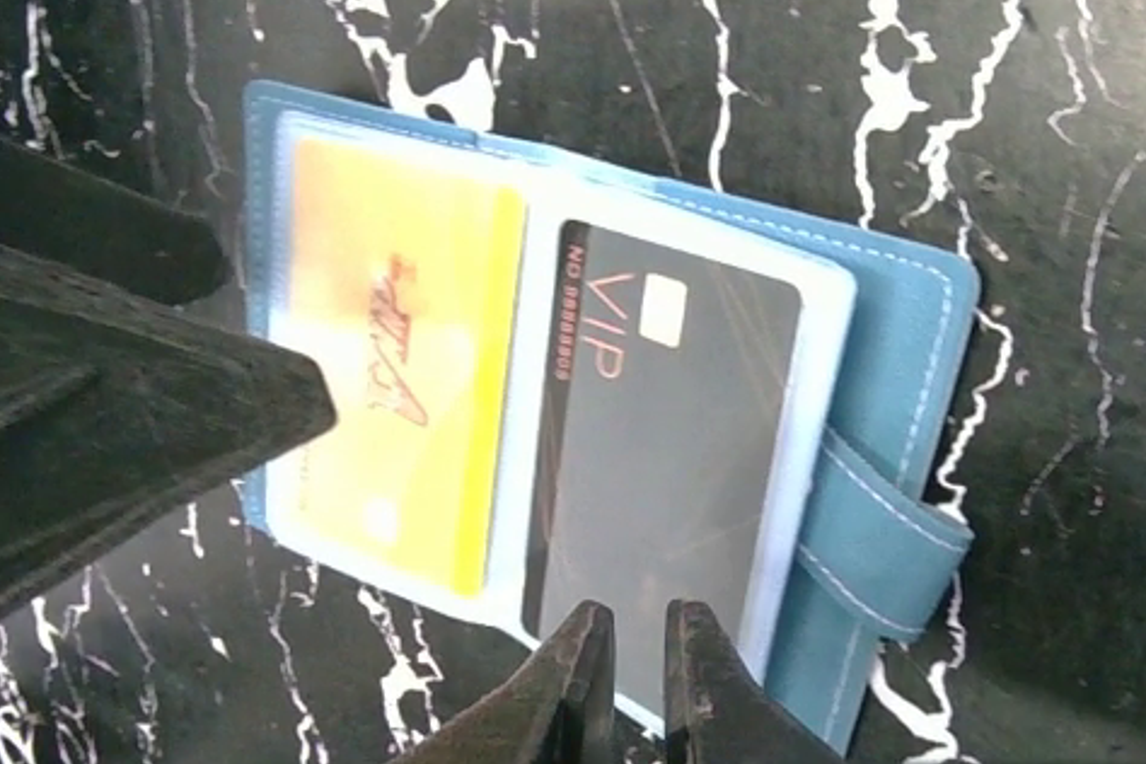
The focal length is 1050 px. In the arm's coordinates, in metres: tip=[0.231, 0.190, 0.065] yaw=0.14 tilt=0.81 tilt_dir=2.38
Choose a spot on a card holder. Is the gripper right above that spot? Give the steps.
Card holder: pixel (881, 547)
Going straight down, the gripper lands at: (753, 555)
Gap right in the image ≈ 0.023 m
Gap up in the image ≈ 0.005 m
Image right, in the arm's axes = (cos(yaw), sin(yaw)) = (cos(0.14), sin(0.14)) = (0.990, 0.140)
Image up, in the arm's axes = (-sin(yaw), cos(yaw)) = (-0.140, 0.990)
Move = gap right × image right + gap up × image up = 0.023 × (0.990, 0.140) + 0.005 × (-0.140, 0.990) = (0.022, 0.008) m
Target = tip + move = (0.231, 0.190) + (0.022, 0.008) = (0.253, 0.198) m
Distance to move = √(0.022² + 0.008²) = 0.023 m
Lined up (within 0.02 m)? 0.023 ≥ 0.02, so no
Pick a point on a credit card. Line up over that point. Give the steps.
Credit card: pixel (404, 233)
Going straight down, the gripper lands at: (753, 555)
Gap right in the image ≈ -0.077 m
Gap up in the image ≈ 0.052 m
Image right, in the arm's axes = (cos(yaw), sin(yaw)) = (cos(0.14), sin(0.14)) = (0.990, 0.140)
Image up, in the arm's axes = (-sin(yaw), cos(yaw)) = (-0.140, 0.990)
Move = gap right × image right + gap up × image up = -0.077 × (0.990, 0.140) + 0.052 × (-0.140, 0.990) = (-0.084, 0.041) m
Target = tip + move = (0.231, 0.190) + (-0.084, 0.041) = (0.147, 0.231) m
Distance to move = √((-0.084)² + 0.041²) = 0.093 m
Lined up before the move (within 0.02 m)? 0.093 ≥ 0.02, so no
